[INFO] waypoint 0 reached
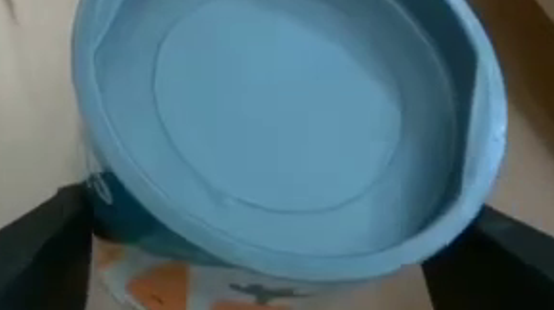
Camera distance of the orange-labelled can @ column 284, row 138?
89 mm

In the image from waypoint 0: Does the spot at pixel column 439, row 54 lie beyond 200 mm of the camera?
nope

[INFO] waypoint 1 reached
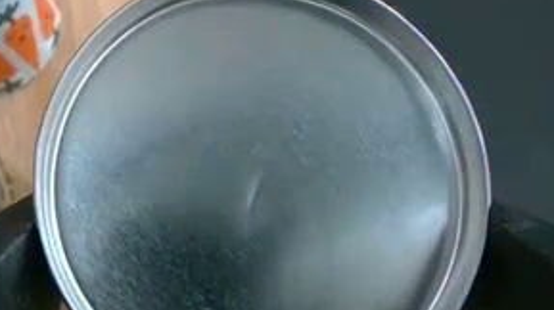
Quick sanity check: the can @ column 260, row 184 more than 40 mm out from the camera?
yep

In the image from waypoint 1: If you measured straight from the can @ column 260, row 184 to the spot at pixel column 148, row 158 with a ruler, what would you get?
16 mm

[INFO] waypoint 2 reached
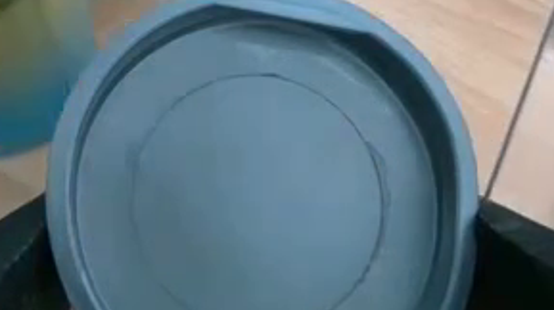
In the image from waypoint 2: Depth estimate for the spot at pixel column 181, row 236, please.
91 mm

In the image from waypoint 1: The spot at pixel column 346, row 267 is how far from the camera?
90 mm

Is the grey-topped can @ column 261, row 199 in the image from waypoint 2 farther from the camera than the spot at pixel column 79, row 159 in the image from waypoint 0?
nope

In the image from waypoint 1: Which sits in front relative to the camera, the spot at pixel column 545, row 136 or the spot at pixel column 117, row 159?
the spot at pixel column 117, row 159

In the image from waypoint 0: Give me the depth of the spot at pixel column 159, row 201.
74 mm

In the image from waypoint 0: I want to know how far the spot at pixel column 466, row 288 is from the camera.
96 mm

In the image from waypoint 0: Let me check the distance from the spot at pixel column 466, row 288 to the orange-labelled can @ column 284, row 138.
35 mm

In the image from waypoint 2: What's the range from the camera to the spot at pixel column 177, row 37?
94 mm

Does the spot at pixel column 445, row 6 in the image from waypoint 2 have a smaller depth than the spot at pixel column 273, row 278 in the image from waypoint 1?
nope

